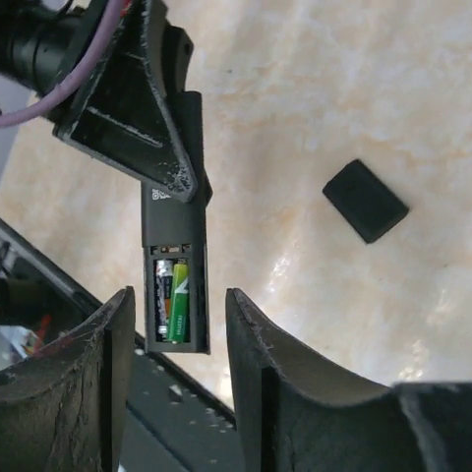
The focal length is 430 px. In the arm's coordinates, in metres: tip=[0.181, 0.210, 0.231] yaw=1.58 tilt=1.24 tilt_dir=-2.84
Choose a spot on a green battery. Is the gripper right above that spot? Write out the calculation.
Green battery: pixel (177, 322)
Where the gripper would land: (374, 327)
Error right in the picture ≈ -0.059 m
Error up in the picture ≈ -0.002 m
Picture right, in the arm's axes = (cos(yaw), sin(yaw)) = (cos(1.58), sin(1.58)) = (-0.009, 1.000)
Picture up, in the arm's axes = (-sin(yaw), cos(yaw)) = (-1.000, -0.009)
Move = error right × picture right + error up × picture up = -0.059 × (-0.009, 1.000) + (-0.002) × (-1.000, -0.009) = (0.003, -0.059) m
Goal = tip + move = (0.181, 0.210) + (0.003, -0.059) = (0.184, 0.151) m
Distance to move = √(0.003² + (-0.059)²) = 0.059 m
Lined up (within 0.02 m)? 0.059 ≥ 0.02, so no
